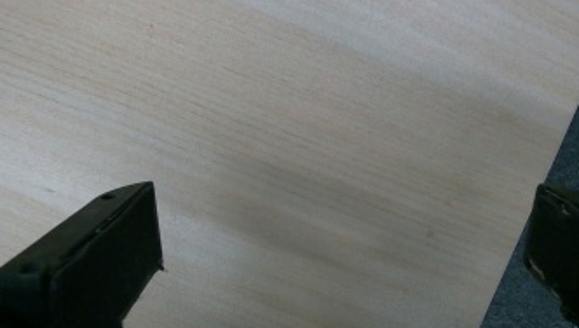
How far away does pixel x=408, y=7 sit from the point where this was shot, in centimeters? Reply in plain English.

From the viewpoint of this photo, pixel x=408, y=7 is 11.5cm away.

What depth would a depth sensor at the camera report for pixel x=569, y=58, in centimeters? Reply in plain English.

In camera coordinates, pixel x=569, y=58 has a depth of 11.4cm.

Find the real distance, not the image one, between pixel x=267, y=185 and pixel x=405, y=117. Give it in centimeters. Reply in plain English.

Pixel x=267, y=185 and pixel x=405, y=117 sit about 4.8cm from each other.

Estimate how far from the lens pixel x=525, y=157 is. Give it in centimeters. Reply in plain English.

Pixel x=525, y=157 is at a depth of 11.7cm.

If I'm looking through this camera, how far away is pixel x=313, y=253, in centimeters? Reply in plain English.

The depth of pixel x=313, y=253 is 12.1cm.

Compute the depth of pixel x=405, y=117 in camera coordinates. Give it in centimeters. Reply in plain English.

Seen from the camera, pixel x=405, y=117 lies at a depth of 11.7cm.

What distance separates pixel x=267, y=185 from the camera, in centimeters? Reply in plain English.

The estimated depth of pixel x=267, y=185 from the camera is 12.0cm.

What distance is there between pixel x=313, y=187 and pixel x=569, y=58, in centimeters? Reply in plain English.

Taking depth into account, pixel x=313, y=187 and pixel x=569, y=58 are 8.9cm apart.

